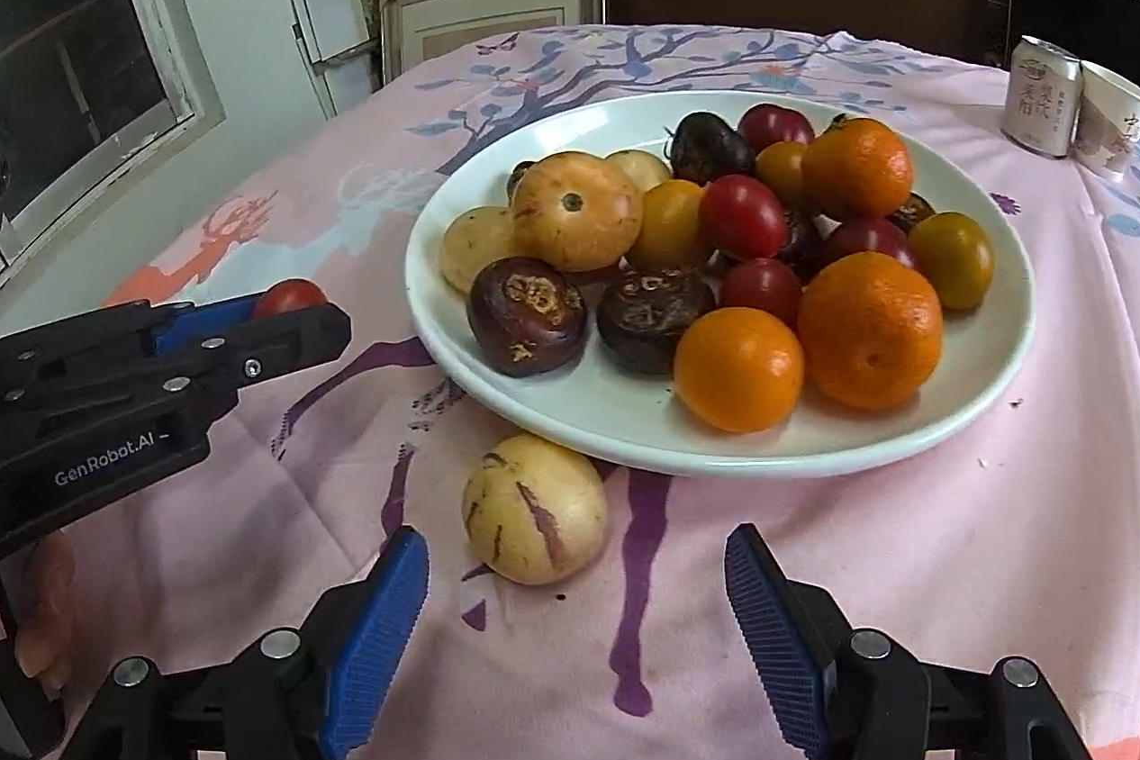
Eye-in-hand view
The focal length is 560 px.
the dark purple fruit seen at [522, 310] width (real) (m): 0.04
the orange seen at [868, 326] distance from lens (m): 0.14
camera range to the dark purple fruit seen at [522, 310] (m): 0.17
camera-to-white oval fruit plate seen at [612, 415] distance (m): 0.17
